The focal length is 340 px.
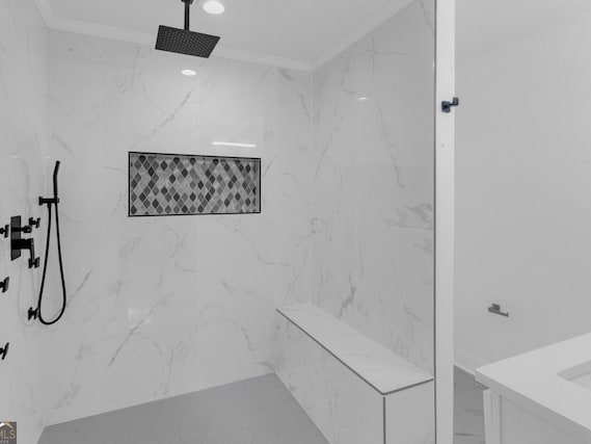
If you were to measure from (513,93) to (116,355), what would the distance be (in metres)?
3.45

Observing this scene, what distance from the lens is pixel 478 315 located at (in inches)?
114

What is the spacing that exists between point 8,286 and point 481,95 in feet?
11.2

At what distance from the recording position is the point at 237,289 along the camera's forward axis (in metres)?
2.66

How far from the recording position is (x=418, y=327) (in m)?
1.86

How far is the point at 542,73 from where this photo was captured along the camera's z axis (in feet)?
7.95

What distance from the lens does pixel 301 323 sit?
2.52 meters

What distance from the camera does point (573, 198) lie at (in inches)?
89.9

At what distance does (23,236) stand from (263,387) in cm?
191

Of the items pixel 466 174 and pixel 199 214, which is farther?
pixel 466 174

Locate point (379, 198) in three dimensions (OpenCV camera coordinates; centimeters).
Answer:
(52, -15, 214)

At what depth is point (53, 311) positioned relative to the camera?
2103 mm

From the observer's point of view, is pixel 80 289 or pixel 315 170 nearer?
pixel 80 289

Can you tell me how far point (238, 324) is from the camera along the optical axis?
2.67 metres

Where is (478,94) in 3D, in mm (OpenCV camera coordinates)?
(1504, -1055, 2850)

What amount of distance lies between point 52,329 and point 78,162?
1.09 m

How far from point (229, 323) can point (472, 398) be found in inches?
72.6

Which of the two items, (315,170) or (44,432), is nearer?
(44,432)

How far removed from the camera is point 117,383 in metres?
2.29

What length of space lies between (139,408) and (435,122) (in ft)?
8.58

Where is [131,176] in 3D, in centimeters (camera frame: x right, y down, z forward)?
(-115, -32, 231)
